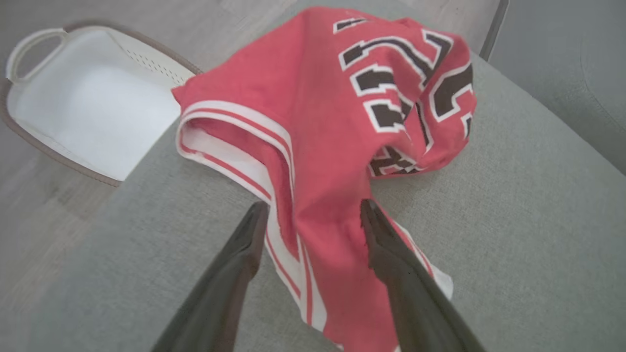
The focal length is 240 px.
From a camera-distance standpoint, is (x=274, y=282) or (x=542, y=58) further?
(x=542, y=58)

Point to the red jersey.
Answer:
(318,113)

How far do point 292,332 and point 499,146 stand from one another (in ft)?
0.80

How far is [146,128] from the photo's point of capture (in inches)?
17.57

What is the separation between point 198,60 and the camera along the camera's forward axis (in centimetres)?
58.6

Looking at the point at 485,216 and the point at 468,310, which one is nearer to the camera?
the point at 468,310

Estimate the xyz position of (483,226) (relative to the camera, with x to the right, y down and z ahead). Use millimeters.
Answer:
(141, 33, 194)

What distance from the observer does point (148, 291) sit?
0.509 feet

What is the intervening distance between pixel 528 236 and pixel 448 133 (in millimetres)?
146

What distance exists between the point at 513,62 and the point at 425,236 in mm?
644

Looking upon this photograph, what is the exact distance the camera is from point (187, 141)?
17.3cm

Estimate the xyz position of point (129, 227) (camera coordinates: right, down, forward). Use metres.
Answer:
(-0.130, 0.028, 0.166)

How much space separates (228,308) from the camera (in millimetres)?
64

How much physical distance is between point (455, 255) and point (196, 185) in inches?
8.05

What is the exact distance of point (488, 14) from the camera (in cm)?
88.4

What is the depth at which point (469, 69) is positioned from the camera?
0.13 meters

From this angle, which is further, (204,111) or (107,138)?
(107,138)

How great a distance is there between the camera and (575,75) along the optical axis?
0.40 m
